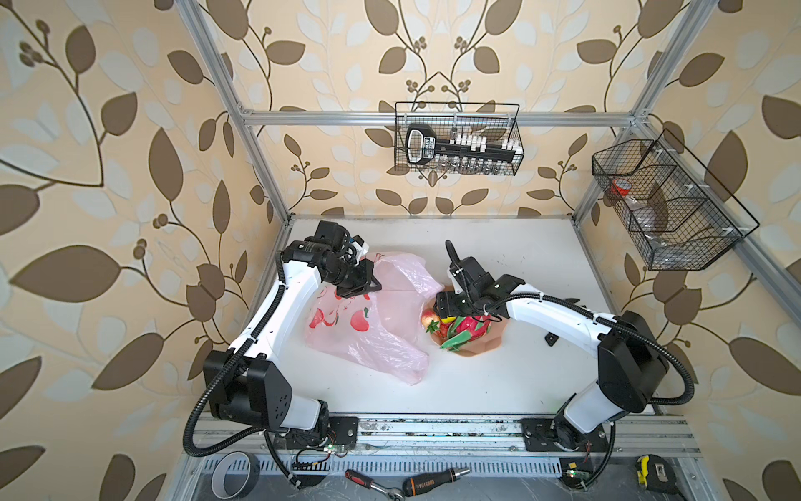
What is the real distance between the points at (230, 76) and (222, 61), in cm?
3.9
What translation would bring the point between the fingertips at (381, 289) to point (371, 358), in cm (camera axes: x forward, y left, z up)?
-2.9, 2.2, -16.4
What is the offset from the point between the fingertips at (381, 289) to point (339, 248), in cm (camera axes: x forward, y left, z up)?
-11.7, 8.0, 10.5
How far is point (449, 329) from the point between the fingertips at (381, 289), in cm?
23.8
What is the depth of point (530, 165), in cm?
107.0
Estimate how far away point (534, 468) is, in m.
0.712
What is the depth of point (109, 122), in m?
0.553
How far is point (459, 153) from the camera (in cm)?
86.2
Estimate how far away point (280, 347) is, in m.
0.463
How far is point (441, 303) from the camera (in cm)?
78.3
